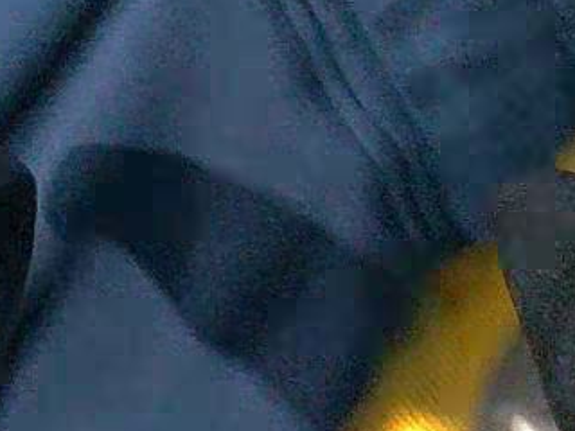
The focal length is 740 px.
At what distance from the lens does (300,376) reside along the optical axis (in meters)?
0.11

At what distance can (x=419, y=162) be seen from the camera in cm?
10.5

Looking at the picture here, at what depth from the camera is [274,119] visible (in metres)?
0.11

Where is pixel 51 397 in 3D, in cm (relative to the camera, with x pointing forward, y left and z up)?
(11.6, 3.8, -2.9)

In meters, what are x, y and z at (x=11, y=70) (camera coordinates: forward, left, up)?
(0.108, 0.042, 0.022)

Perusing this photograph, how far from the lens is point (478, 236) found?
0.365 feet

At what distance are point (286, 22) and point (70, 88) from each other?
3.5cm

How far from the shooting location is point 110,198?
0.11 metres

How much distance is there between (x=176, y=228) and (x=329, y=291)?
25 mm

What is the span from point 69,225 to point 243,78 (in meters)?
0.04

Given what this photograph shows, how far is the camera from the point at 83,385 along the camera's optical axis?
11.5cm

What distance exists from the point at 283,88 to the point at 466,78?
0.03 meters

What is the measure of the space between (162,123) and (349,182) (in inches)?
1.16

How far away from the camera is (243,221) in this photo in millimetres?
111

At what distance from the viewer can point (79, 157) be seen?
0.359 ft

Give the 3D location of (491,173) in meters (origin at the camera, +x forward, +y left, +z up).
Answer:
(0.106, -0.029, 0.006)

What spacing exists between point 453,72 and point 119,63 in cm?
4.9

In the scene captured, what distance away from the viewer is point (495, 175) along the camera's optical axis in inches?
4.19
